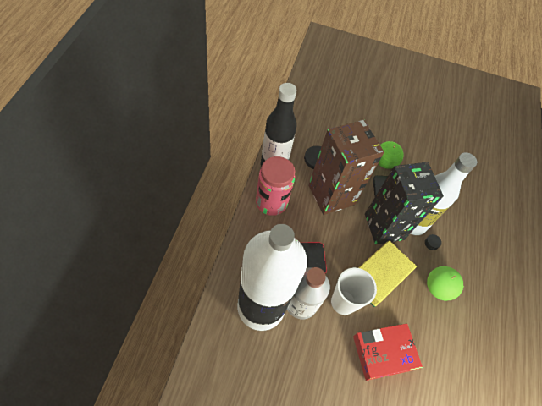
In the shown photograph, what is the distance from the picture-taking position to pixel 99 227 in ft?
3.406

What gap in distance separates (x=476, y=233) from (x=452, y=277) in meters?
0.179

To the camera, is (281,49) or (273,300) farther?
(281,49)

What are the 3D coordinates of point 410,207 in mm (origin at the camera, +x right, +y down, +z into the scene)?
(242, 8, 747)

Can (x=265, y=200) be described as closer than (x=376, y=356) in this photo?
No

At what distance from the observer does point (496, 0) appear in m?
2.767

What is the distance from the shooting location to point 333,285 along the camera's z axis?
2.713 feet

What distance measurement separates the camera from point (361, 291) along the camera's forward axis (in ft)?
2.569

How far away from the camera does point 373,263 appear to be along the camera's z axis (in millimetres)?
818

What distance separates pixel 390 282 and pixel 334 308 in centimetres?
11.6

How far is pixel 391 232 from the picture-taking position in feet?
2.737

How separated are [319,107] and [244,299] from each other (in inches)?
22.03

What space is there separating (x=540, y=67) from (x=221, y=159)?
1.956 metres

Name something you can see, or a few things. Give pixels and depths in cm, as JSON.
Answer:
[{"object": "bottle", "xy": [309, 293], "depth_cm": 69.3}, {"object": "cup", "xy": [353, 290], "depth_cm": 80.3}]

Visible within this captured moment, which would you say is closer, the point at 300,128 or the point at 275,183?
the point at 275,183

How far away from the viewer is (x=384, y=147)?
0.940 m

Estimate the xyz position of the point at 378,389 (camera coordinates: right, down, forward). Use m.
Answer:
(0.186, 0.323, 0.742)

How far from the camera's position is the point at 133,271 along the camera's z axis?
4.551ft
